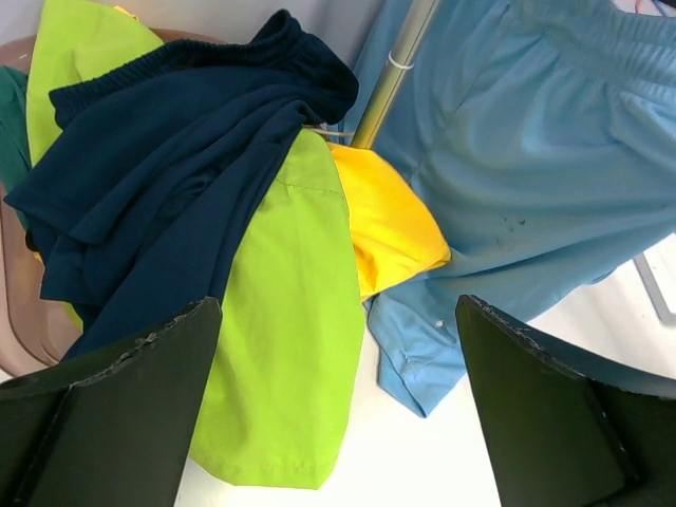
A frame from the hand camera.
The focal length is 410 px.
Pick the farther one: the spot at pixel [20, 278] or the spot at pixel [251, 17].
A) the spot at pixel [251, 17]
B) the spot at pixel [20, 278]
A
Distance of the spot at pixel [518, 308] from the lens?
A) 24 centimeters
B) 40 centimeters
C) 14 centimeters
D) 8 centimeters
B
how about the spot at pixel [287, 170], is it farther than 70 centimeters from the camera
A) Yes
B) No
B
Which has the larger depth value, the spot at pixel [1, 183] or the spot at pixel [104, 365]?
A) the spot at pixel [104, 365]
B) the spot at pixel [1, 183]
B
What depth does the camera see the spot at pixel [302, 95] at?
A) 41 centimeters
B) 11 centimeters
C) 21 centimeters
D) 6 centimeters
A
